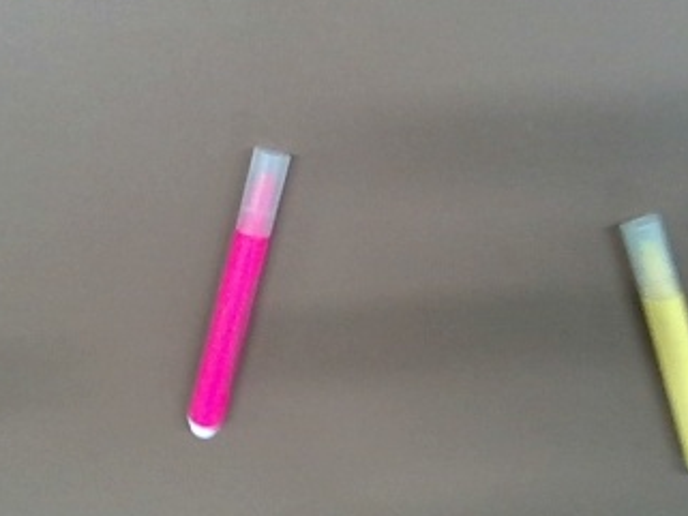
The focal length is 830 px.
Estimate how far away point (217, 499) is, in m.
0.391
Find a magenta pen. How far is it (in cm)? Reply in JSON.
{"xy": [247, 251], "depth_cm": 35.0}
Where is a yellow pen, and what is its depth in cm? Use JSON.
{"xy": [644, 232], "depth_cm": 34.8}
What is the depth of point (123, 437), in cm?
38.3
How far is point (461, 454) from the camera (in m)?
0.383
